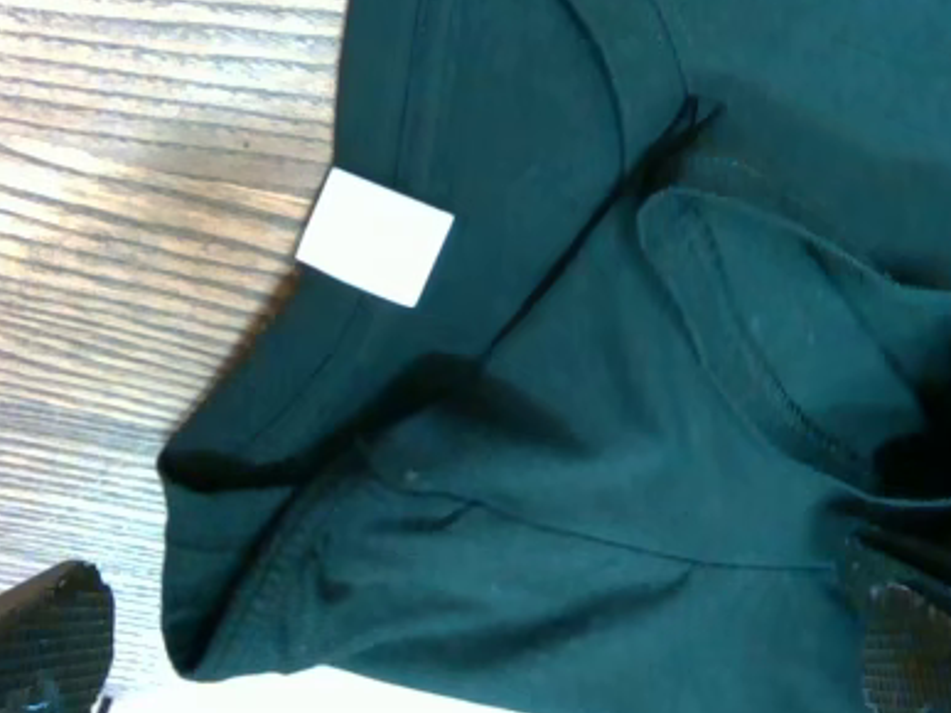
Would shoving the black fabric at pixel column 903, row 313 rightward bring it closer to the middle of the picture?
no
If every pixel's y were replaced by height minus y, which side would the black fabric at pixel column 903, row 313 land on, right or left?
right
